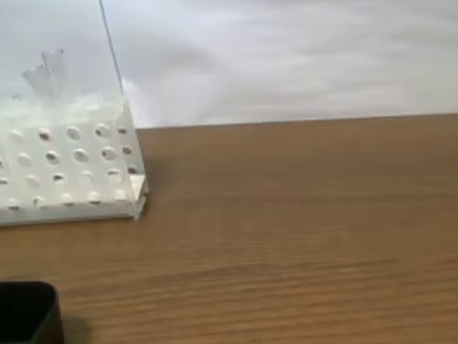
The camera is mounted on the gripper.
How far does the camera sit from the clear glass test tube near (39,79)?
From the viewpoint of this photo, the clear glass test tube near (39,79) is 473 millimetres away.
